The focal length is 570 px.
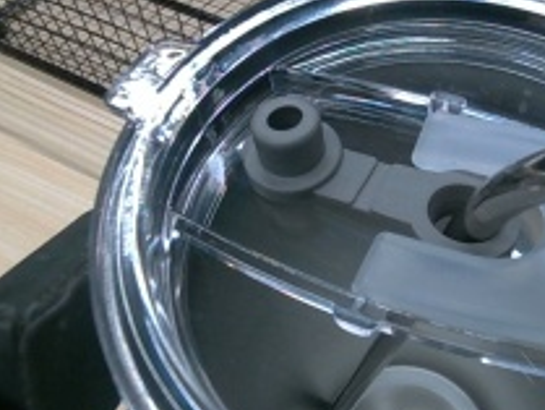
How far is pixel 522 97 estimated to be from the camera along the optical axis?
9.8cm

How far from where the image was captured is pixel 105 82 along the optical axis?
395mm

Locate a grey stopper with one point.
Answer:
[288,139]

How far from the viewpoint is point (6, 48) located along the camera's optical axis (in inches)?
16.65

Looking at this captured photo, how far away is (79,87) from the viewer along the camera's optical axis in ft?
1.307

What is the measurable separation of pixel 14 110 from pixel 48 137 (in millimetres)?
38

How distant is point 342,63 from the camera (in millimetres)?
103

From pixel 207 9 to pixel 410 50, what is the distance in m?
0.360

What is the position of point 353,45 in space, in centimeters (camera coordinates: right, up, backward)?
(1.5, 2.9, -10.2)

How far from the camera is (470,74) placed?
0.331ft

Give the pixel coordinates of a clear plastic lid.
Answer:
[222, 124]

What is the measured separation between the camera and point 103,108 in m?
0.384

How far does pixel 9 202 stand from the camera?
0.348 meters

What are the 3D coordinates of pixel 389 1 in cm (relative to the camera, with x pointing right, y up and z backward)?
(2.1, 3.6, -9.8)
